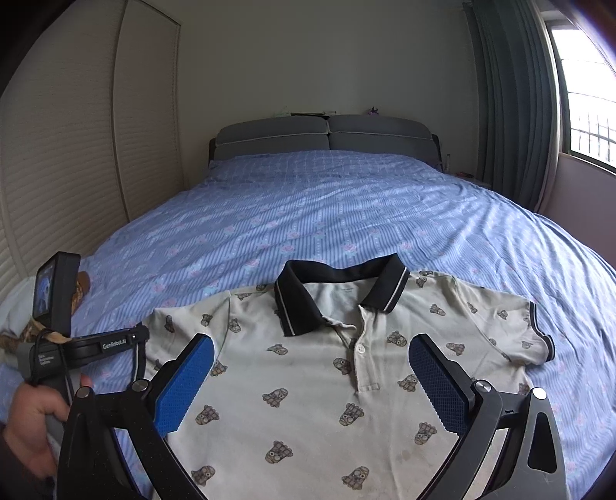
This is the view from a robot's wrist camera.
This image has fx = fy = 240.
**does the polo shirt @ 308,385 sit closer to the lens than point 436,110 does**
Yep

**How far is the polo shirt @ 308,385 away from point 280,106 (mm)?**
~2113 mm

**What's the depth of point 442,279 in this frame (mm)?**
~299 mm

